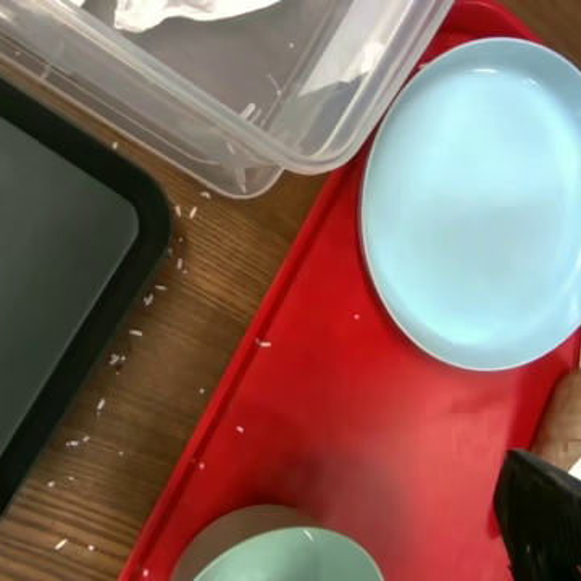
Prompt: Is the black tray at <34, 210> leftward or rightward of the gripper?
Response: left

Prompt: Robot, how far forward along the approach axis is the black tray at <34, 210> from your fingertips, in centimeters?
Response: 16.0 centimeters.

